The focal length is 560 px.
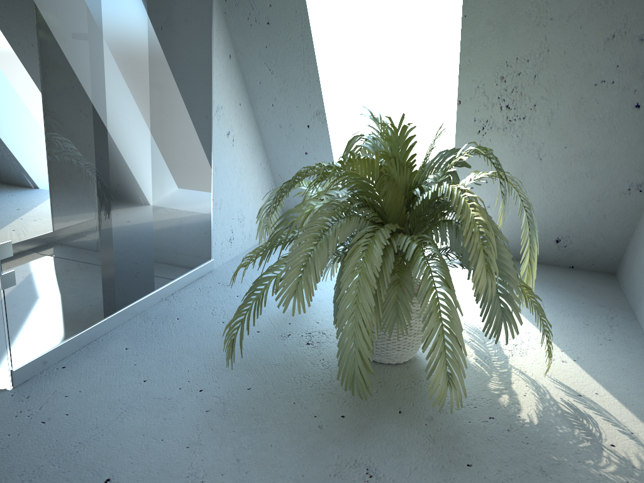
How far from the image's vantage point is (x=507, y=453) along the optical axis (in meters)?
1.57

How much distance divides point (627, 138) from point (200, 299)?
6.64 ft

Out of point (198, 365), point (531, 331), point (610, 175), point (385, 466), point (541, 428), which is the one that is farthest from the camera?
point (610, 175)

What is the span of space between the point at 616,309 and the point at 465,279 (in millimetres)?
719

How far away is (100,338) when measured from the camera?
207 cm

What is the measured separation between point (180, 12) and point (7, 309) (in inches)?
52.5

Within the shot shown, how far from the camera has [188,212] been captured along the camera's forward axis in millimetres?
2558

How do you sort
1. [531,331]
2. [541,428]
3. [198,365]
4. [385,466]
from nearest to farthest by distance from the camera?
[385,466], [541,428], [198,365], [531,331]

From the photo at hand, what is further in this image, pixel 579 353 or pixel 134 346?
pixel 579 353

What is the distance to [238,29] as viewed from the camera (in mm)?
2634

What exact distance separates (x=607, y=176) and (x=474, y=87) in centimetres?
80

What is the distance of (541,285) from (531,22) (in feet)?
4.46

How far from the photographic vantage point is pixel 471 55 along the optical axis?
2377 mm

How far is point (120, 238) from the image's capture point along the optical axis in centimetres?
212

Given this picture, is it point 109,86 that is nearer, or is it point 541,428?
point 541,428

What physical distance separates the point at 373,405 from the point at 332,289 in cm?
99

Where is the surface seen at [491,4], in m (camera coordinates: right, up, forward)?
(0.66, 0.93, 2.18)

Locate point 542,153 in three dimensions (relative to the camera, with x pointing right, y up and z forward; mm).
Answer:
(1055, 420, 2670)

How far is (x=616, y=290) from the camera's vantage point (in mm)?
2932

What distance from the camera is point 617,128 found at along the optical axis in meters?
2.44

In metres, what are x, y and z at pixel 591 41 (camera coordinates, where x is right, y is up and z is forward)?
(1.05, 0.78, 2.18)

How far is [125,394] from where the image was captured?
1736 millimetres

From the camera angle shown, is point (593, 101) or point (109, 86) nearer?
point (109, 86)
